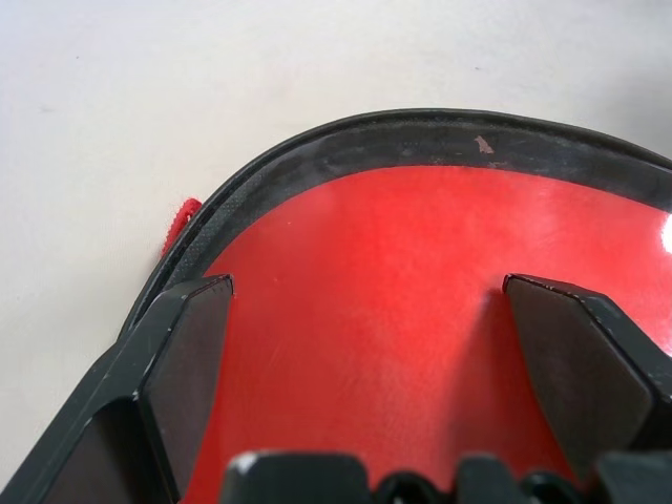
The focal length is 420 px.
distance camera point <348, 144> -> 12.8 centimeters
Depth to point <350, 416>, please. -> 8.9 centimeters
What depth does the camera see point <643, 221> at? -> 11.9 centimeters
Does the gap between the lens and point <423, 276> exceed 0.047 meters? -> Yes
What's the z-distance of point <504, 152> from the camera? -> 13.0 centimeters
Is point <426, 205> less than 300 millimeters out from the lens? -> Yes
